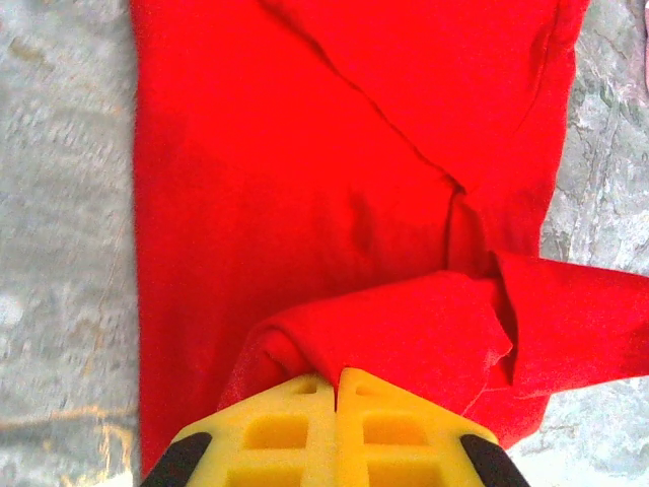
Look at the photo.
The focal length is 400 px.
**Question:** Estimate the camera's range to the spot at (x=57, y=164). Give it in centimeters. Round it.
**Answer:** 13 centimeters

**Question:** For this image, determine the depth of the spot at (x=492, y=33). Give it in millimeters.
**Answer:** 235 millimeters

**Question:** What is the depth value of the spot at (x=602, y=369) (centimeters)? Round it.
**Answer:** 19 centimeters

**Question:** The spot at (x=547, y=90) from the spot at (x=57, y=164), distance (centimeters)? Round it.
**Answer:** 28 centimeters

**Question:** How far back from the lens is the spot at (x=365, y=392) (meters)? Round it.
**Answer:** 0.08 meters

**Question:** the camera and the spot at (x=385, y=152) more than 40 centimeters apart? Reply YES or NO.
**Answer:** NO

